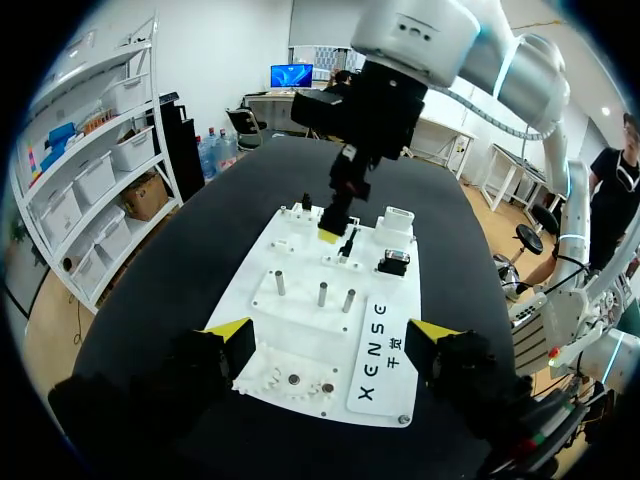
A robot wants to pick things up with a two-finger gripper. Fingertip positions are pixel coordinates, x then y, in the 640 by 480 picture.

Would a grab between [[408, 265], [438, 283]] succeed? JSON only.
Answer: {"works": false, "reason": "misses"}

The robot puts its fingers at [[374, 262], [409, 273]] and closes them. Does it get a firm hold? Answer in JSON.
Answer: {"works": true}

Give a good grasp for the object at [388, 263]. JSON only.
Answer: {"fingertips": [[384, 252], [401, 287]]}

